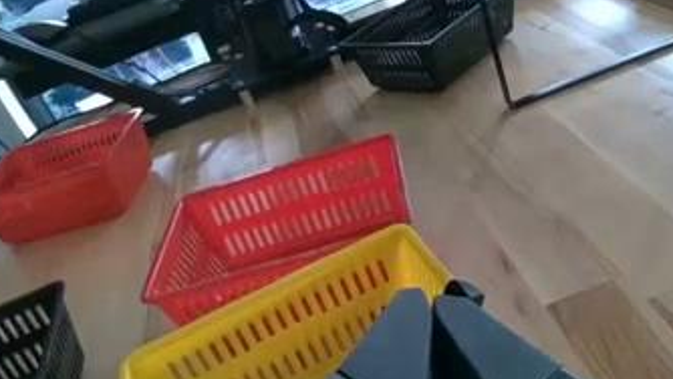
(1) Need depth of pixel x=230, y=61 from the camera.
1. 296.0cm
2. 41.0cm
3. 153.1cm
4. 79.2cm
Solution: 4
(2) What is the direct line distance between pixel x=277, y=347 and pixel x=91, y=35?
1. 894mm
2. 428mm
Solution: 1
